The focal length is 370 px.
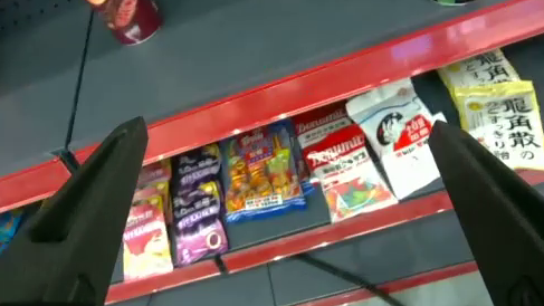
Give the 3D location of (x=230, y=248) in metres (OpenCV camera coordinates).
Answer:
(-0.082, 0.190, 0.728)

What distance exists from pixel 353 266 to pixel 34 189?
839mm

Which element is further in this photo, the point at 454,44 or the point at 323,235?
the point at 323,235

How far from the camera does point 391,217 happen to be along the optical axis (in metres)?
0.691

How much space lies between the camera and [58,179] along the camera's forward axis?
0.401m

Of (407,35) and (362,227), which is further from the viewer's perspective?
(362,227)

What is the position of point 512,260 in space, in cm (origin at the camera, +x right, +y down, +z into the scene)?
(5.7, 2.5, 8.8)

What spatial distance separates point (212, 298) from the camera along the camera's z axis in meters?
1.087

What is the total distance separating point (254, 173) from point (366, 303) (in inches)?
23.25

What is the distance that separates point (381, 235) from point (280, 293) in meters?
0.328

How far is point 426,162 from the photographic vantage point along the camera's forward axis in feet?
2.251

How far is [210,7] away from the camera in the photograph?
17.73 inches

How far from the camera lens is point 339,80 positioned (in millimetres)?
354

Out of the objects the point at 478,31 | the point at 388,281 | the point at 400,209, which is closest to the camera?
the point at 478,31

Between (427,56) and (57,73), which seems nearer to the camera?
(427,56)

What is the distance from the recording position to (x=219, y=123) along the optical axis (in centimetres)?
36.9

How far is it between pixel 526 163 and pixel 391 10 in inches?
18.01

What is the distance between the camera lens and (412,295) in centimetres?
104.7

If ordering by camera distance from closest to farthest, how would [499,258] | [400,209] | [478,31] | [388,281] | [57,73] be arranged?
[499,258]
[478,31]
[57,73]
[400,209]
[388,281]

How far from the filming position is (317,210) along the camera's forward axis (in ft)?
2.345

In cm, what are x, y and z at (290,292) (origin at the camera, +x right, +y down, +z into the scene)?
(5.3, 39.3, 104.3)

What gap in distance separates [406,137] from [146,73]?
0.492m

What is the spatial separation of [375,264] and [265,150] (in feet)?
1.621
